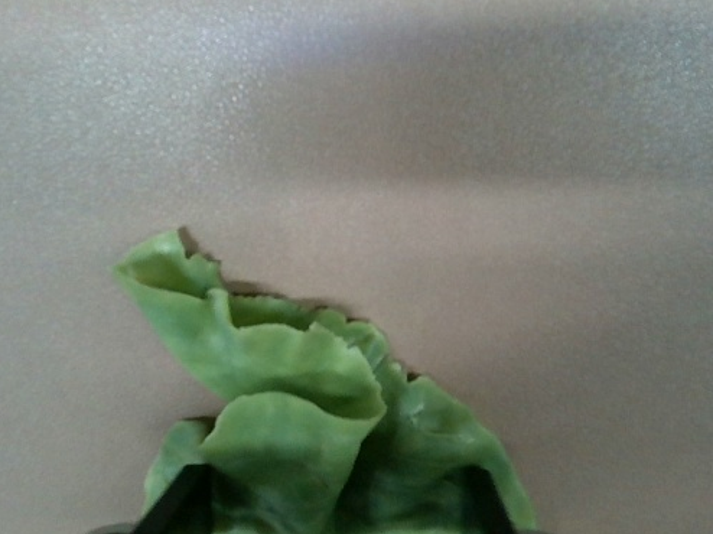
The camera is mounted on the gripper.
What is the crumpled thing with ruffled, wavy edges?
It looks like a green lettuce leaf.
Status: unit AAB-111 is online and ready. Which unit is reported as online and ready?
The unit reported as online and ready is AAB-111.
Any idea how far the lettuce at pixel (324, 476) is from the spot at (342, 511)? Measure in meters.
0.022 metres
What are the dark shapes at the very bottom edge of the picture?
The gripper's fingers
I need to know if the lettuce at pixel (324, 476) is closer than 0.08 metres to the camera.
no
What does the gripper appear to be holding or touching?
It appears to be touching a leafy green item that looks like lettuce.
